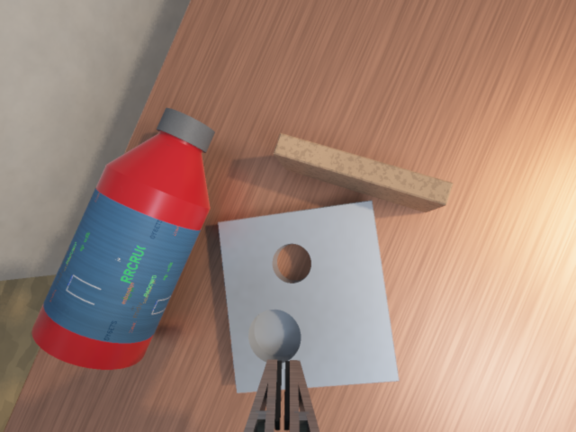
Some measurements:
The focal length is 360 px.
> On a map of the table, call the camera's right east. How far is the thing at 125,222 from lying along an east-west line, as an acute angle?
66 degrees
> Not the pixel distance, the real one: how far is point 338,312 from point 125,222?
0.12 m
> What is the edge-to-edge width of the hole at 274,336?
0.03 m
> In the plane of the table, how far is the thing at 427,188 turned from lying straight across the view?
19 degrees
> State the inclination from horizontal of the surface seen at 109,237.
4 degrees
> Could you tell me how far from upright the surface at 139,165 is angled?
57 degrees
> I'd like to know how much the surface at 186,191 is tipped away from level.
62 degrees
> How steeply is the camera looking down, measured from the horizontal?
80 degrees
